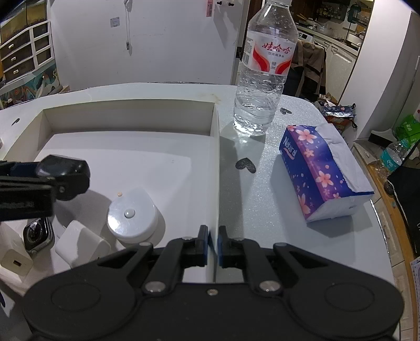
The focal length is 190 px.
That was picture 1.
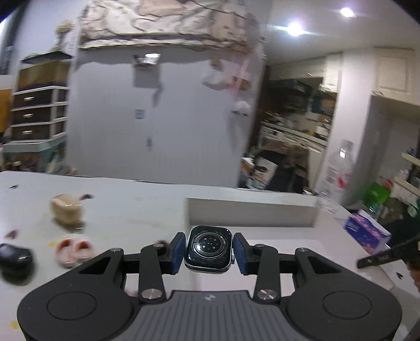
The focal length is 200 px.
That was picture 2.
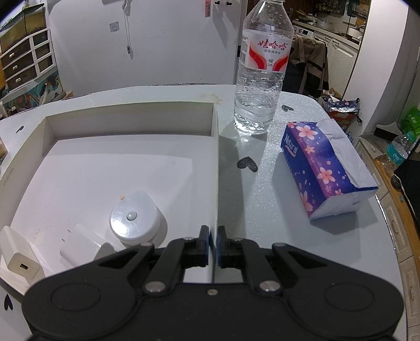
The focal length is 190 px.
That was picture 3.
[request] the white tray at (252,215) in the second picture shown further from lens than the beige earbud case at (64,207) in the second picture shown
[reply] Yes.
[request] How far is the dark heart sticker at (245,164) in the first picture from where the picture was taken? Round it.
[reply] I'd say 25 centimetres.
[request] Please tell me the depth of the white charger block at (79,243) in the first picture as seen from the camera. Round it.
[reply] It's 14 centimetres away.
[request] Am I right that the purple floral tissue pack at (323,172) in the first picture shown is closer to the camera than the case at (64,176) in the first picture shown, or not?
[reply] No.
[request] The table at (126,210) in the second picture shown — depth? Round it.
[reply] Roughly 36 centimetres.
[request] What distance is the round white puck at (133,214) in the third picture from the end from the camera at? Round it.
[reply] Roughly 17 centimetres.
